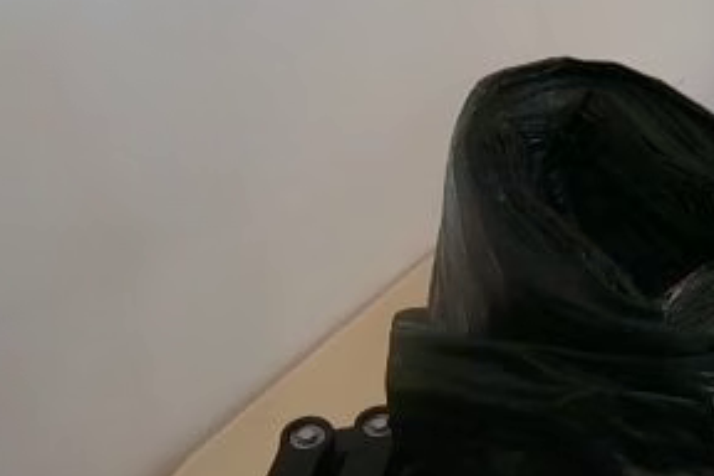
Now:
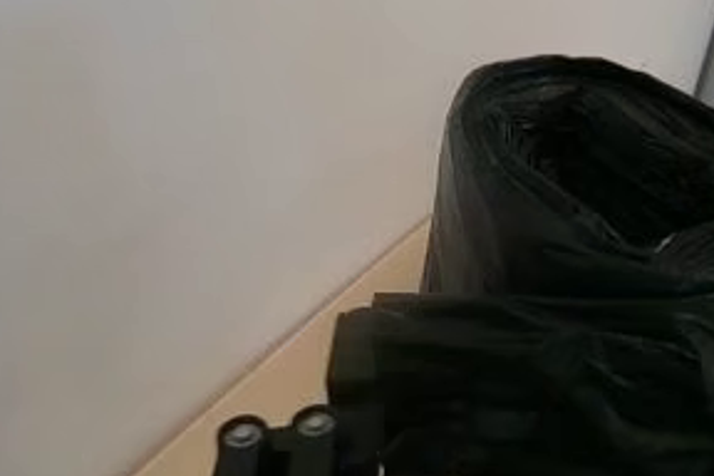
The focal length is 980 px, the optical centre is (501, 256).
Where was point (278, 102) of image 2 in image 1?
[338, 105]
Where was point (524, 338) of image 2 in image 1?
moved
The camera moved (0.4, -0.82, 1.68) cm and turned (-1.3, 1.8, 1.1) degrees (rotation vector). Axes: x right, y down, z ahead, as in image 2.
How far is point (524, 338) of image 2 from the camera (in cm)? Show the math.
Same point in image 1: it moved, so can't triangulate
Estimated depth ~ 13.3 cm
